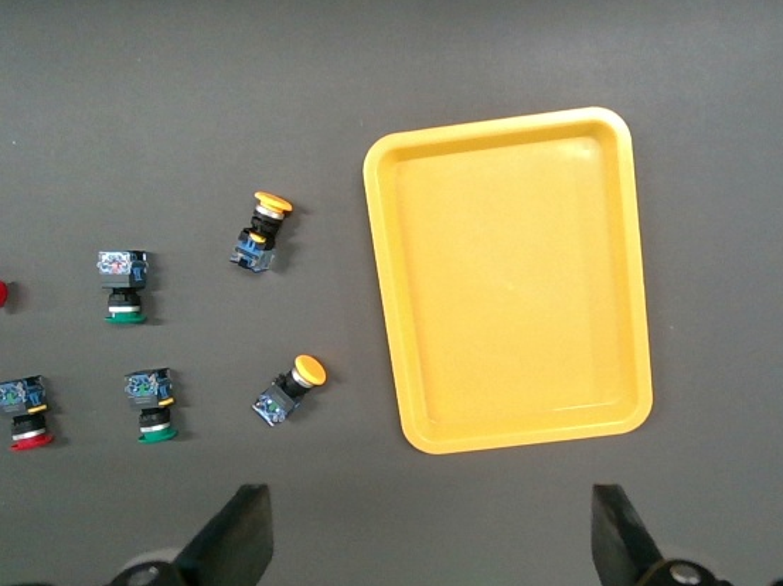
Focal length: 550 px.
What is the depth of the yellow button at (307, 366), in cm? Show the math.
Actual size: about 3.9 cm
Edges: (298, 357), (324, 383)
Size in pixels = sqrt((324 - 298)^2 + (383 - 357)^2) = 37 px
Distance from the camera = focal length * actual size / size in pixels = 550 * 3.9 / 37 = 58.0 cm
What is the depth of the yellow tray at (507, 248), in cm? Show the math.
Actual size: about 33.1 cm
Edges: (492, 120), (533, 442)
Size in pixels = sqrt((533 - 492)^2 + (442 - 120)^2) = 325 px
Distance from the camera = focal length * actual size / size in pixels = 550 * 33.1 / 325 = 56.0 cm
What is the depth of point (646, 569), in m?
0.112
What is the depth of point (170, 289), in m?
0.601
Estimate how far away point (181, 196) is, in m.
0.586
